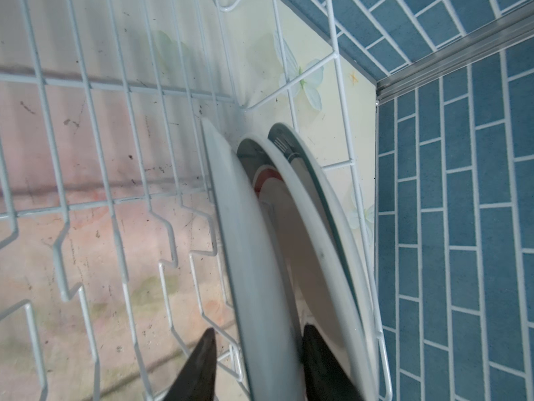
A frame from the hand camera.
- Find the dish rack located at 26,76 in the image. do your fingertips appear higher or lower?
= lower
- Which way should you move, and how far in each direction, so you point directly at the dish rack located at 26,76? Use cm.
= left 16.3, up 9.4
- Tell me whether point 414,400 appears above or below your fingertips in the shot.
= below
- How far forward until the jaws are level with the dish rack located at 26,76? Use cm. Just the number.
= 12.6
